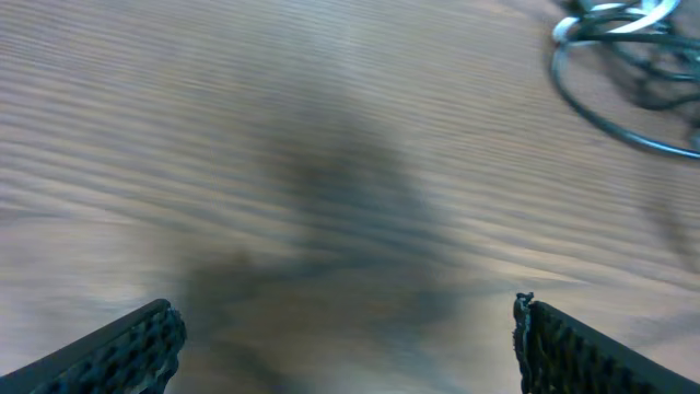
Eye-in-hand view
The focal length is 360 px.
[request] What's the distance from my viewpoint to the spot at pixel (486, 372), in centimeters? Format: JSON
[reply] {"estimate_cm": 16.1}
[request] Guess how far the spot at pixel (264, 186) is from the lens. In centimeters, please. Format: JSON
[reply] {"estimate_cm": 17.6}
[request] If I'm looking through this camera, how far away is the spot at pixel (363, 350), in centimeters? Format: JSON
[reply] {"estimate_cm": 15.7}
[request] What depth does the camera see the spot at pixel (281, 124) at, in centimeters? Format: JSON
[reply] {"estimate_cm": 18.9}
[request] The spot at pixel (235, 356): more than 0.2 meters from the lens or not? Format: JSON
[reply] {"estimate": false}
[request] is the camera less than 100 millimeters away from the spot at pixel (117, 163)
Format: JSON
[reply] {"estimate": false}
